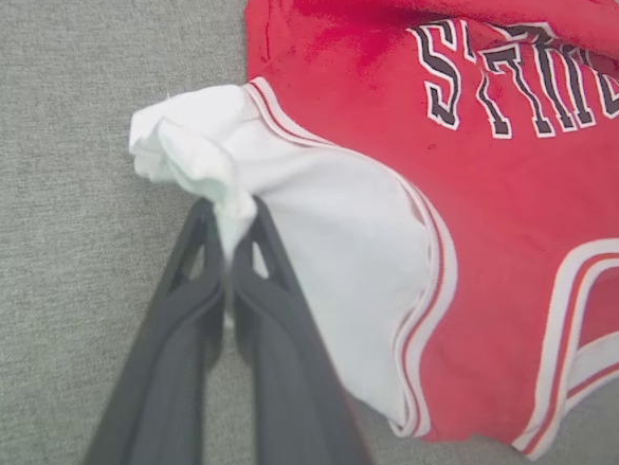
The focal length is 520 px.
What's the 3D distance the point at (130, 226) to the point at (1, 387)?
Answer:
0.068m
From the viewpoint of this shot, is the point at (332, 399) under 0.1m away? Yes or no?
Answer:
yes
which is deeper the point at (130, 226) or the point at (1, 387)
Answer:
the point at (130, 226)
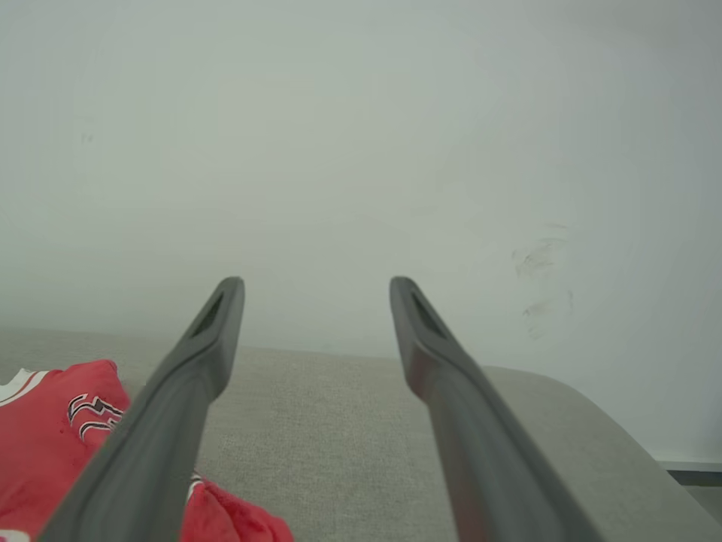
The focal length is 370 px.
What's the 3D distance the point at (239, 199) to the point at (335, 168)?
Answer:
0.161m
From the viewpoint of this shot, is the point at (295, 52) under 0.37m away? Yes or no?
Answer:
no
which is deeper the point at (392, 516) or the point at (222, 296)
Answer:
the point at (392, 516)
